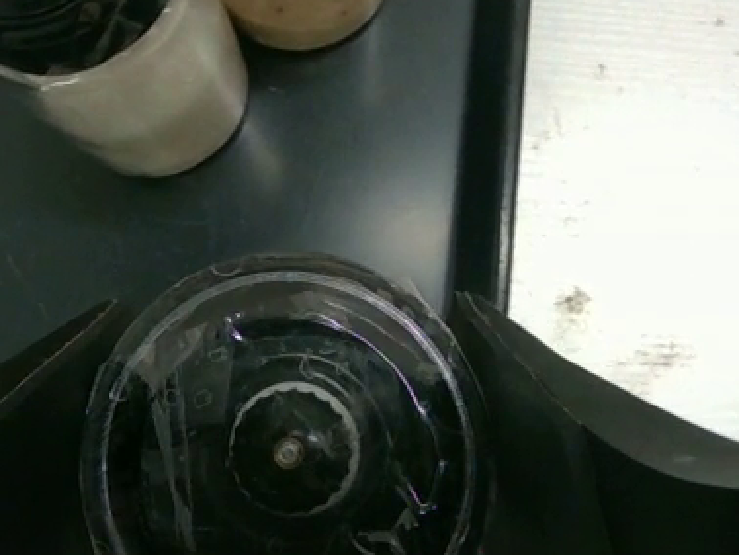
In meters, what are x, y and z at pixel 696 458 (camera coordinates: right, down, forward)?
(0.030, 0.017, 0.075)

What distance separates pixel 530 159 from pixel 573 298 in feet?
0.16

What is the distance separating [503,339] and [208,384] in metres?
0.04

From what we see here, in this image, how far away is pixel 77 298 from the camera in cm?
25.3

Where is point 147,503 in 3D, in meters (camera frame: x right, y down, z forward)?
(-0.032, 0.032, 0.109)

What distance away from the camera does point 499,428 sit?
0.12 metres

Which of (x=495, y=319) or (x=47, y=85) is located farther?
(x=47, y=85)

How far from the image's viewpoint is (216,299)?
0.11 metres

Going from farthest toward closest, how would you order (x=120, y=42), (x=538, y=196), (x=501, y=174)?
(x=538, y=196)
(x=501, y=174)
(x=120, y=42)

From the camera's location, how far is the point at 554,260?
25.4cm

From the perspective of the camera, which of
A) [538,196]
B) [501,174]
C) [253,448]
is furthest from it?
[538,196]

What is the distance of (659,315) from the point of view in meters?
0.25

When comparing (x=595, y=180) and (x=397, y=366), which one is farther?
(x=595, y=180)

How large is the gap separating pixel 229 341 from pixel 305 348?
0.01 m

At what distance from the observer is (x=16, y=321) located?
25.2 centimetres

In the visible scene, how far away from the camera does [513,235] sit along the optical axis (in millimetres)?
233

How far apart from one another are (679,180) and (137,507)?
0.21 m

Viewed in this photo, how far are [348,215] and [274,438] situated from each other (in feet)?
0.50

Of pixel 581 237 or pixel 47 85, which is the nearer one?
pixel 47 85

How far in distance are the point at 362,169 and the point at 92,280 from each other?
0.322 feet

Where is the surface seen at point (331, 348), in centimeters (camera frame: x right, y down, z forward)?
(-0.6, 1.0, 11.2)

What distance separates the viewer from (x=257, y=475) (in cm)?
11.0

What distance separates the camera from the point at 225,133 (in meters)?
0.25
